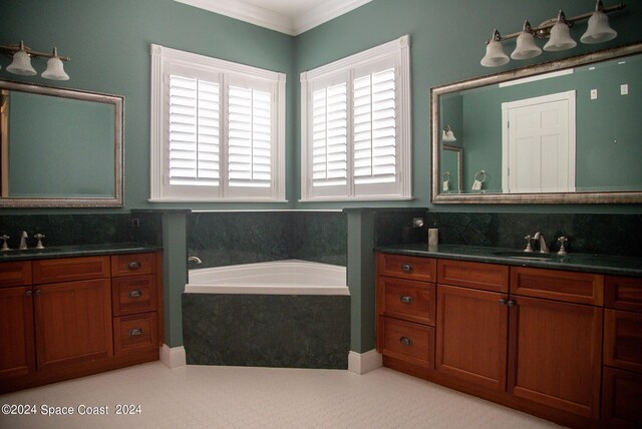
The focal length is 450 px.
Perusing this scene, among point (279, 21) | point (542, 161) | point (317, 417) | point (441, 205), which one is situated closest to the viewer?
point (317, 417)

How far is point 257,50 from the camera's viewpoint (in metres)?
4.41

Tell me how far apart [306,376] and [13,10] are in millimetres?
3241

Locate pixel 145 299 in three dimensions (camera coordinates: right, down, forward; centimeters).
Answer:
(-125, 61, 320)

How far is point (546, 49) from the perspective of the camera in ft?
8.52

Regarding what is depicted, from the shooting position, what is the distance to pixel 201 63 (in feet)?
13.1

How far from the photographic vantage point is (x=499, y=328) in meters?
2.48

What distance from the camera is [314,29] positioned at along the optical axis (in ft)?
14.6

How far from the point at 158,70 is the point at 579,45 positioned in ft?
10.2

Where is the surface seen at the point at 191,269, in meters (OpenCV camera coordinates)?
(-1.16, 0.49, 4.00)

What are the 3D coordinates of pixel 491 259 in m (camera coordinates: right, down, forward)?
(0.95, 0.25, 2.50)

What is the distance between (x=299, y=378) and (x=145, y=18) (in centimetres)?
309

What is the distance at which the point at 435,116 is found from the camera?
3430 mm

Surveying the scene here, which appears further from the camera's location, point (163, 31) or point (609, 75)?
point (163, 31)

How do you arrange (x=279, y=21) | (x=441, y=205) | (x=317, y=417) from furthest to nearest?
1. (x=279, y=21)
2. (x=441, y=205)
3. (x=317, y=417)

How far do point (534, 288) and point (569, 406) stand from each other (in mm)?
589

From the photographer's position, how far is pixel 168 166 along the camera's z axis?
3.83m

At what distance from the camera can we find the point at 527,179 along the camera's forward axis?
2912 millimetres

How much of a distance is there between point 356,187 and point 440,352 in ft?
5.67

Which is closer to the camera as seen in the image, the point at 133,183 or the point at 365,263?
the point at 365,263

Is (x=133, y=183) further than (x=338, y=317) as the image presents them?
Yes

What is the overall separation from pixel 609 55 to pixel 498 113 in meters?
0.71

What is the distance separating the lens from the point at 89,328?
9.68 ft
